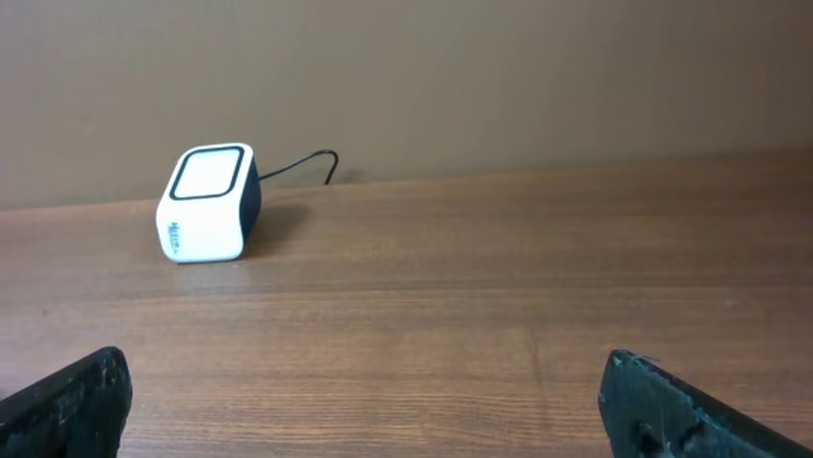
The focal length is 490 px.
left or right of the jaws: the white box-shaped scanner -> Left
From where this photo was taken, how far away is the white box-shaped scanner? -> 48.8 cm
